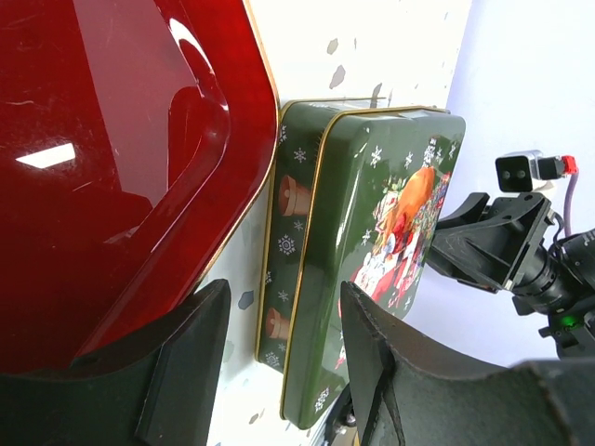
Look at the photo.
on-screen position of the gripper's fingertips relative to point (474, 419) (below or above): above
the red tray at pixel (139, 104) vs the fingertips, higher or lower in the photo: higher
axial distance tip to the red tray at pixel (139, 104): 1.7 cm
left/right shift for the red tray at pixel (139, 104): 4.0 cm to the left
